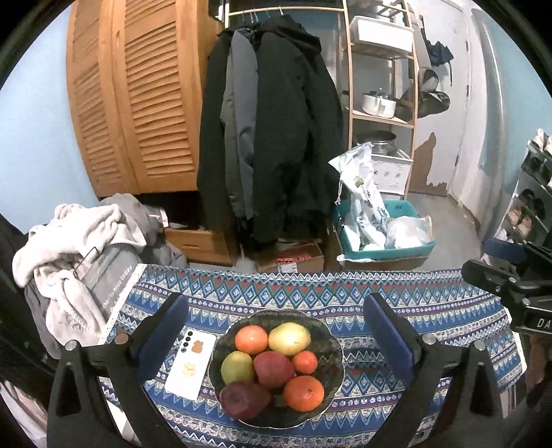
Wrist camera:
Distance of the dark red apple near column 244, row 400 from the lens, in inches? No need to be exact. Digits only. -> 9
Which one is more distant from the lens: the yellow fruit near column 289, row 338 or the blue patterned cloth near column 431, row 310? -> blue patterned cloth
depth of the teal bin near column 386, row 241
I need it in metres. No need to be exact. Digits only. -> 0.65
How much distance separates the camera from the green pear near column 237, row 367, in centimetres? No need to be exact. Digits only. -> 31
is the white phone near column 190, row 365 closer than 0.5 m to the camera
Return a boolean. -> true
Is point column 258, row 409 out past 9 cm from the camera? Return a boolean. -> true
